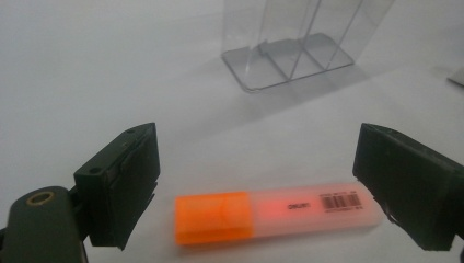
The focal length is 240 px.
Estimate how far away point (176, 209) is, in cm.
12.4
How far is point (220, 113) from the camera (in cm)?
18.5
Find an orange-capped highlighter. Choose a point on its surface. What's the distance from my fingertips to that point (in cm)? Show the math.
Where the fingertips would meet: pixel (253, 135), depth ≈ 11.2 cm
Orange-capped highlighter: pixel (235, 216), depth ≈ 12.4 cm
Forward = object depth − fingertip depth = 12.4 − 11.2 = 1.2 cm
Right of the fingertips ≈ -0.8 cm
Down from the fingertips ≈ 4.2 cm
Distance = √(forward² + right² + down²) = √(1.2² + (-0.8)² + 4.2²) = 4.4 cm
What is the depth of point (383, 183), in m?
0.083
